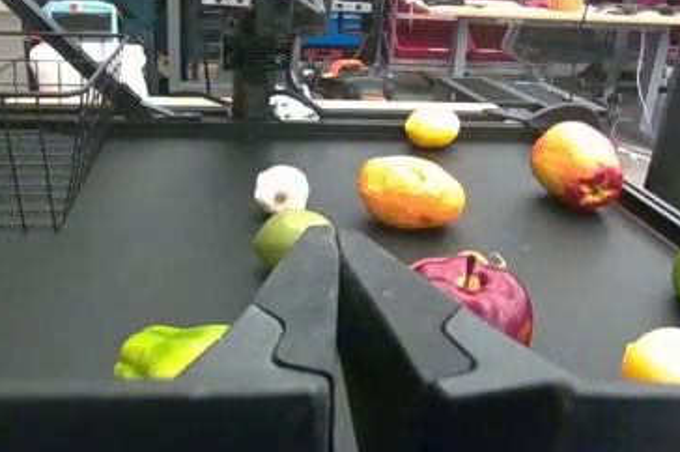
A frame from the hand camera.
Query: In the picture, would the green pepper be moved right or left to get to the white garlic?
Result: right
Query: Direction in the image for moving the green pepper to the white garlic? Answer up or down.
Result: up
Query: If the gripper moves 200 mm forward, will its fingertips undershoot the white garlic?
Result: Yep
